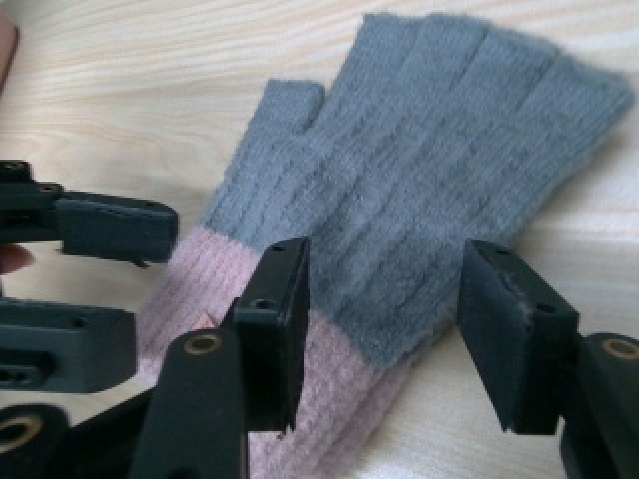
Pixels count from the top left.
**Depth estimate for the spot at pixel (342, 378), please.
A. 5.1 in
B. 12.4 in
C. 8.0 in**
A. 5.1 in

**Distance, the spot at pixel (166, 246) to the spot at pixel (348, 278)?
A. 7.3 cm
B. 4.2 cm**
A. 7.3 cm

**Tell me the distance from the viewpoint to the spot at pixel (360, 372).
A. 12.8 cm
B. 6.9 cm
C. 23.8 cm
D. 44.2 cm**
A. 12.8 cm

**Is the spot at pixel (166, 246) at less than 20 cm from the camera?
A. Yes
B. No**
A. Yes

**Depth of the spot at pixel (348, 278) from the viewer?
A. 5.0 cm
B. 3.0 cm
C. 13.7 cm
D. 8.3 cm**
C. 13.7 cm

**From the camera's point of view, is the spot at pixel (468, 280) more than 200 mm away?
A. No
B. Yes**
A. No

